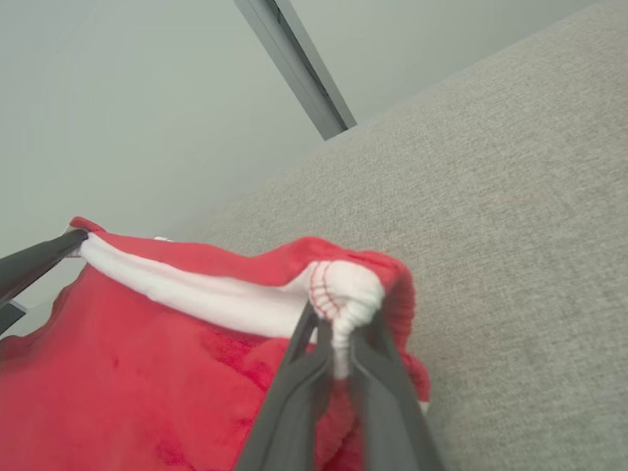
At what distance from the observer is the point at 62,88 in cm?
69.5

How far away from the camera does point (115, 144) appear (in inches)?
29.68

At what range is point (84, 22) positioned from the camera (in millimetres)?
626

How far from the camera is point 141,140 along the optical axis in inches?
29.31

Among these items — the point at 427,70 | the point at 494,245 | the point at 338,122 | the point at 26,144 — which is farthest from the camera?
the point at 26,144

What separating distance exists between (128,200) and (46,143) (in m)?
0.173

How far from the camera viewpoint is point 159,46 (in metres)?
0.636

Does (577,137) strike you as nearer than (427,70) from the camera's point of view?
Yes

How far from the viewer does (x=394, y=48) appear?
58.9cm

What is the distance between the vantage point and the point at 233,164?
75.6 cm

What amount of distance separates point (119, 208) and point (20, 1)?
15.05 inches

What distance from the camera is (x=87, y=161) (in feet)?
2.567

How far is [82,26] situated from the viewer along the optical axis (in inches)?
24.76

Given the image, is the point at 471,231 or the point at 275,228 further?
the point at 275,228

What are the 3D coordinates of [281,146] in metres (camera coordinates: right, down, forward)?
(-0.061, -0.162, 0.723)

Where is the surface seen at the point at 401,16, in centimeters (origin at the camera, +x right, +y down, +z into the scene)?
(12.5, -31.2, 56.4)

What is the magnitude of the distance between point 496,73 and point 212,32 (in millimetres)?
493

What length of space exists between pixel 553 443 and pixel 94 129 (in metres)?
0.835

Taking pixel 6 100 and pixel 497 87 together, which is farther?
pixel 6 100

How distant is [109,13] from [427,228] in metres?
0.661

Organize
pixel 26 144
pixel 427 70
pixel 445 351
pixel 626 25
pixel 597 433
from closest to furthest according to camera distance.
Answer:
1. pixel 597 433
2. pixel 445 351
3. pixel 626 25
4. pixel 427 70
5. pixel 26 144

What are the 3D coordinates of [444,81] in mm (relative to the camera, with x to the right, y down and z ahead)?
(103, -122, 309)

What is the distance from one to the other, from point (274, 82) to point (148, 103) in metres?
0.227
